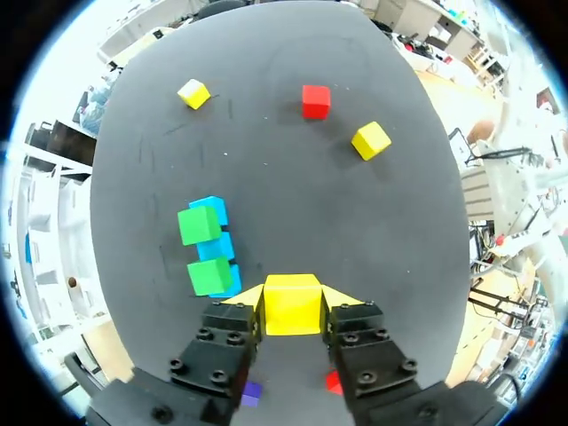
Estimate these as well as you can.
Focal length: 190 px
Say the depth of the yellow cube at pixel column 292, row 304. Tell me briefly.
That's 9.3 centimeters.
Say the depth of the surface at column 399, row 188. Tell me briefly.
That's 20.9 centimeters.
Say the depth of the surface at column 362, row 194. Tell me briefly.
That's 20.8 centimeters.
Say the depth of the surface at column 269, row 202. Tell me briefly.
That's 20.7 centimeters.
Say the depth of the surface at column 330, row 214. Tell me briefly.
That's 20.7 centimeters.
